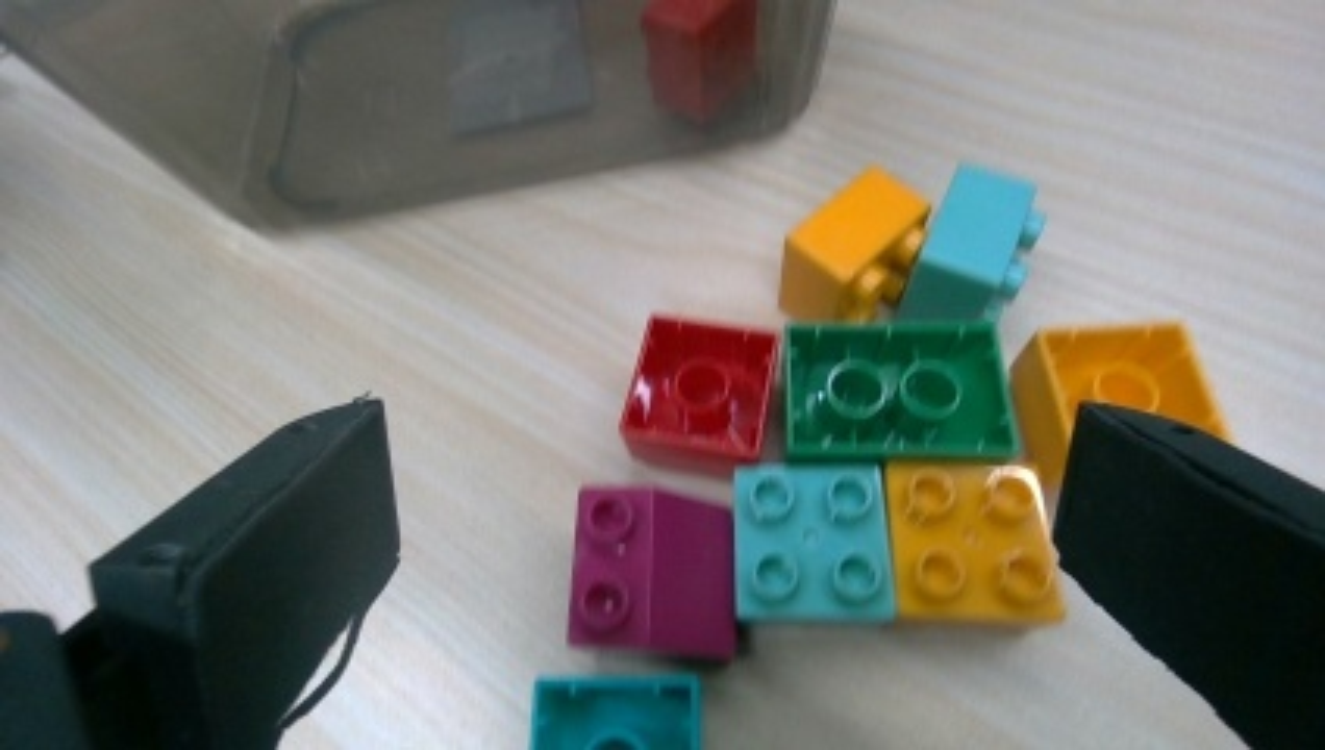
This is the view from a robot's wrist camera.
Can you tell me if the teal brick @ column 807, row 507 is narrow enough for a gripper that opens to 0.02 m? Return a boolean.
False

Does the yellow brick @ column 854, row 245 measure less than 0.1 m in width? Return a boolean.
True

What camera-frame translation would place the red block @ column 701, row 32 exactly where the yellow brick @ column 854, row 245 is (left/right, up/down, forward/back)?
Right by 0.035 m, down by 0.057 m and back by 0.014 m

The direction from the red block @ column 701, row 32 to the teal brick @ column 807, row 507 in the image: down or up?
Down

